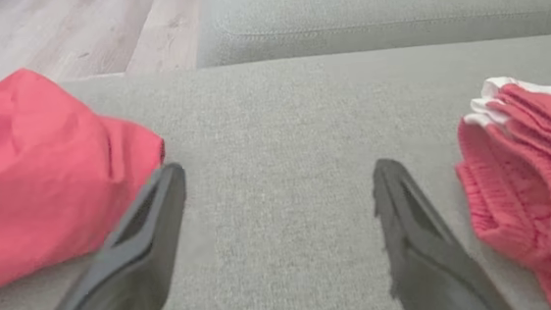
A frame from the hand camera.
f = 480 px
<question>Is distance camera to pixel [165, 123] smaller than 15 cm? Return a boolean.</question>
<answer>false</answer>
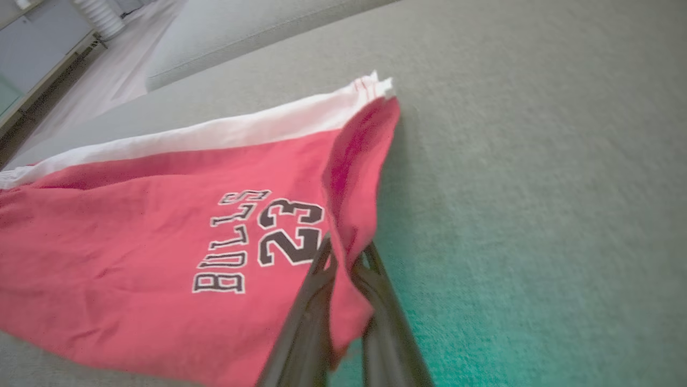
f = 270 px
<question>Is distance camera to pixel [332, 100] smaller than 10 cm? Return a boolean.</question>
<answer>false</answer>
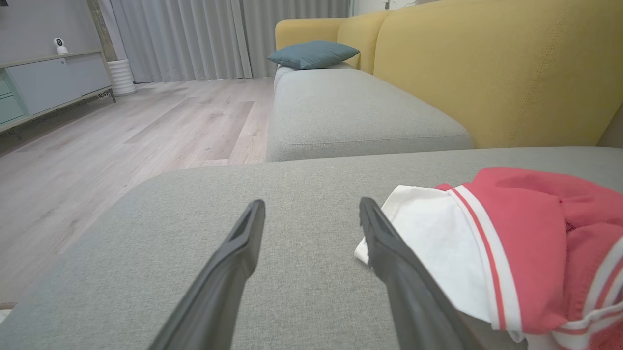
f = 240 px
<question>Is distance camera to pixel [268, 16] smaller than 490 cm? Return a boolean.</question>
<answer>true</answer>
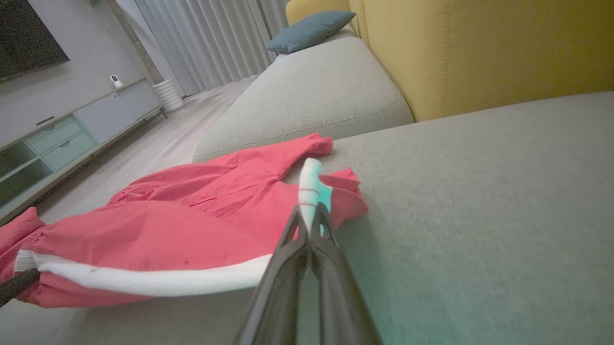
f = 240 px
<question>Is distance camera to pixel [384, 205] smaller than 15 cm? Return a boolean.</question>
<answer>false</answer>
